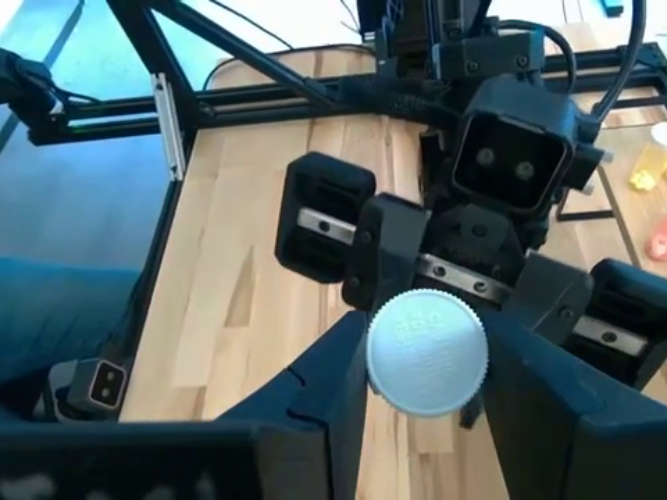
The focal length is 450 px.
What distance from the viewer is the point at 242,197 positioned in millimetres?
659

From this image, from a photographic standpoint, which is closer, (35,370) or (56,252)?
(35,370)

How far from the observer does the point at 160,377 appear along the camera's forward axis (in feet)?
1.746

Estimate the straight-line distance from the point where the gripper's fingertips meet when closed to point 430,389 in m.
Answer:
0.020

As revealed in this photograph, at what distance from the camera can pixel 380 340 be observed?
0.308 ft

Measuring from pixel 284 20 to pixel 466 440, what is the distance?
2.658 ft

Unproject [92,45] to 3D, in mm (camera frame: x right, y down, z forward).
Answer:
(-1267, -1087, 2518)

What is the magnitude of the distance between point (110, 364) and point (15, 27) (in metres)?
3.047

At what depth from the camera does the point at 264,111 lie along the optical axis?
2.404ft

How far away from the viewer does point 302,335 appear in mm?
527

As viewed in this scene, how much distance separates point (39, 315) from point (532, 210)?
2.819 feet

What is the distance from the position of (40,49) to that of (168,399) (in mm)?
2760

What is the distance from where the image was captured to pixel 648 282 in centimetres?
16.8

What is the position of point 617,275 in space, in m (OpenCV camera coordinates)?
(0.122, 0.011, 0.179)

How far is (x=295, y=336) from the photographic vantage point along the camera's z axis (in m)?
0.528

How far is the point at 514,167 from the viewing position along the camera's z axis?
0.575 ft

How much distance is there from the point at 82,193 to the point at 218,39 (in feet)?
5.018

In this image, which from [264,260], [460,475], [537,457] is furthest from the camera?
[264,260]

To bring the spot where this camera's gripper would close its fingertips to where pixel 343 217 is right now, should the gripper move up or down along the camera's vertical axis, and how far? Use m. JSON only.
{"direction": "up", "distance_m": 0.033}

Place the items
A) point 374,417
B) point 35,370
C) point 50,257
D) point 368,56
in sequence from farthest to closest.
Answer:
point 50,257
point 35,370
point 368,56
point 374,417

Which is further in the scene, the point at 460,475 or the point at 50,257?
the point at 50,257

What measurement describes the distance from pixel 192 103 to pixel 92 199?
1.354 meters

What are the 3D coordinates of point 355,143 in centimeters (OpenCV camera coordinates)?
(3.5, -16.0, 67.9)

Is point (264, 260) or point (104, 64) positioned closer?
point (264, 260)

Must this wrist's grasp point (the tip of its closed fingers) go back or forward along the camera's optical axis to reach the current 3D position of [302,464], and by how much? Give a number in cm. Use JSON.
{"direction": "back", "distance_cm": 5.7}

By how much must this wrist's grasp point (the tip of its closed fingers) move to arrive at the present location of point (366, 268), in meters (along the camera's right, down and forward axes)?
(-0.007, -0.010, 0.095)

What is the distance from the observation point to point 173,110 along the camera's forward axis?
68.7 centimetres
